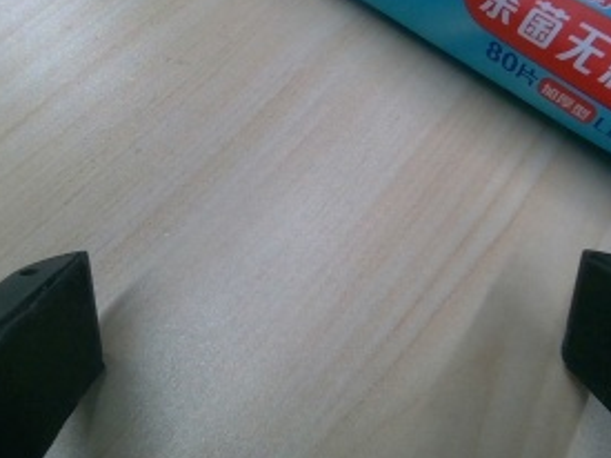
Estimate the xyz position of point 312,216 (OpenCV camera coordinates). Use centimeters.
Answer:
(0.1, -0.3, 11.3)

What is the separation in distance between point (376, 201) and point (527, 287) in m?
0.038

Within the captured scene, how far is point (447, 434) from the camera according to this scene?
0.306 feet

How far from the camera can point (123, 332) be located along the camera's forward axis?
99 mm

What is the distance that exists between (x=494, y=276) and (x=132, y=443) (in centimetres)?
8.3

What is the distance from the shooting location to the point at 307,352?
9.9 cm

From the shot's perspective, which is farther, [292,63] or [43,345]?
[292,63]

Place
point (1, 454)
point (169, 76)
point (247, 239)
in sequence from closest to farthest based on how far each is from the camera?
point (1, 454), point (247, 239), point (169, 76)

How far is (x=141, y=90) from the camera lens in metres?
0.128

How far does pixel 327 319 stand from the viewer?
10.2 cm

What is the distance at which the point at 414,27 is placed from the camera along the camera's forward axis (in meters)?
0.136

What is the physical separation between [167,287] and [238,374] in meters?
0.024

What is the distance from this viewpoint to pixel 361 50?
0.139 meters

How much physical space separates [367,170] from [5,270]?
3.41 inches

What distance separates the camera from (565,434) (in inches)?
3.71

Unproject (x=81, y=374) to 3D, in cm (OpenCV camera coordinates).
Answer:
(-3.8, 2.5, 8.0)

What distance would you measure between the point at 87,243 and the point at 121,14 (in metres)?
0.076

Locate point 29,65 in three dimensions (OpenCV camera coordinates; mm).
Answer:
(-77, -45, 131)

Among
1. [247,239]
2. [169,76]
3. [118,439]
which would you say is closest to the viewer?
[118,439]

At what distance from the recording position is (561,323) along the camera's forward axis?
105 millimetres

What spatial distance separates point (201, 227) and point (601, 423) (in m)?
0.091

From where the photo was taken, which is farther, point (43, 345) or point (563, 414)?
point (563, 414)

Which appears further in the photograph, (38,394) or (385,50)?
(385,50)
